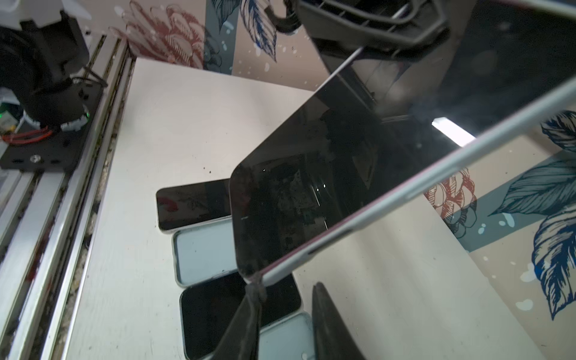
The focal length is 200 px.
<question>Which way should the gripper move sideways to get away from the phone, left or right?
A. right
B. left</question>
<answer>B</answer>
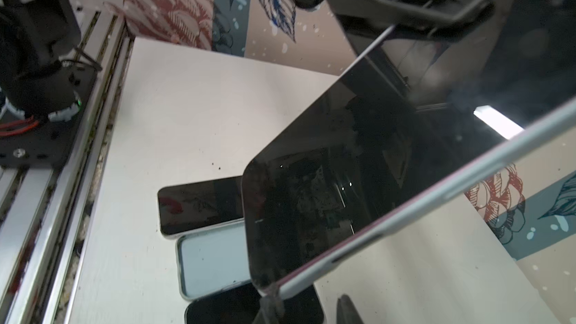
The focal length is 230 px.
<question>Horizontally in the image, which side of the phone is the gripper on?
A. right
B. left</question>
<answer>B</answer>
